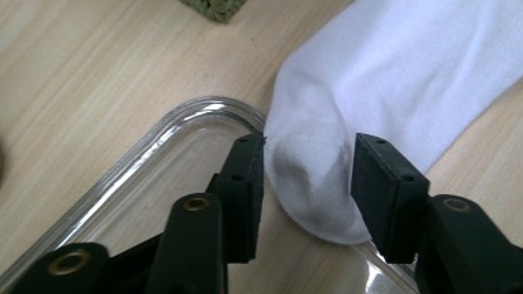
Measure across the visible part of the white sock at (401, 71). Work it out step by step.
Physical span ≈ 7.7 cm
Edge pixels: (343, 11), (460, 132)
Span in the image = √((460 - 343)² + (132 - 11)²) = 168 px
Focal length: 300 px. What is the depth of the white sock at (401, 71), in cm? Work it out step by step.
Distance = focal length × physical span / span in the image = 300 × 7.7 / 168 = 13.8 cm
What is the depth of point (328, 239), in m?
0.122
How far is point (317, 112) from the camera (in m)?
0.111
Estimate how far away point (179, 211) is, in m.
0.069
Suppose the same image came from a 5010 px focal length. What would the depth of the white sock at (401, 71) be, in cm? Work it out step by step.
Distance = focal length × physical span / span in the image = 5010 × 7.7 / 168 = 229.6 cm
